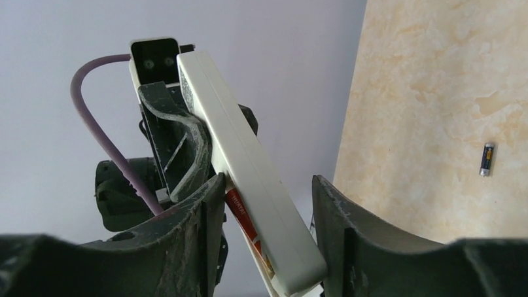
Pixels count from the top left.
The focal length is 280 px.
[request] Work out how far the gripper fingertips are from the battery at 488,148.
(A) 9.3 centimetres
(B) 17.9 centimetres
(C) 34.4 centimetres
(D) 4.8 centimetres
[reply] (C)
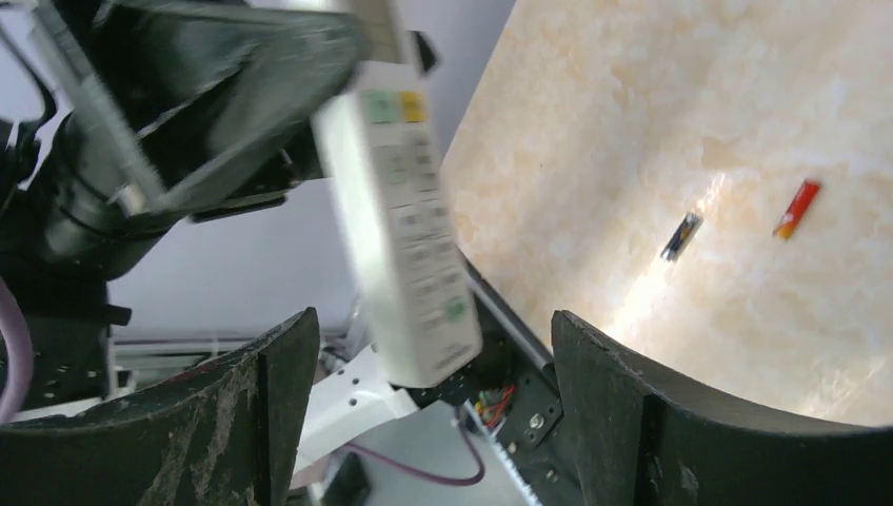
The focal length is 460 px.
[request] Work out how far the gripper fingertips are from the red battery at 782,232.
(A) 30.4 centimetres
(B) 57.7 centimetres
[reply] (A)
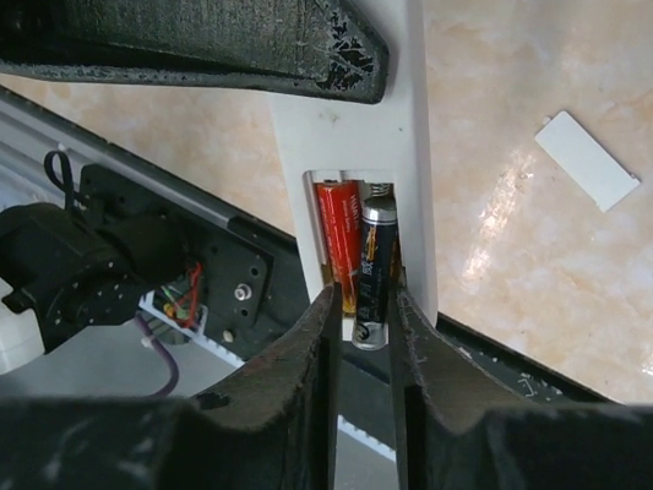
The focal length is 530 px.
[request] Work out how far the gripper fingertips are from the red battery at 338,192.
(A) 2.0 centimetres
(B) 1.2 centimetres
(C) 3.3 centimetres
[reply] (C)
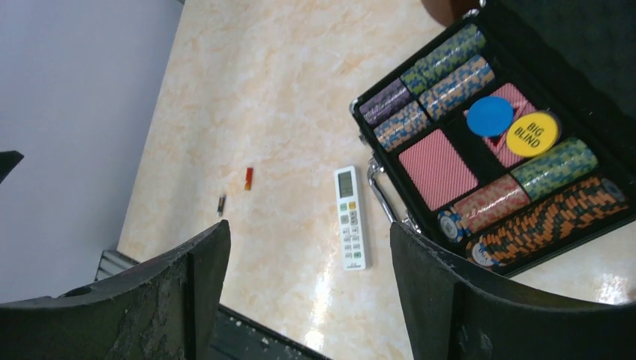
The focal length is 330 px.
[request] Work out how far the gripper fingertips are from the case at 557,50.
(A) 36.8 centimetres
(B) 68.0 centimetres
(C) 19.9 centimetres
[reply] (A)
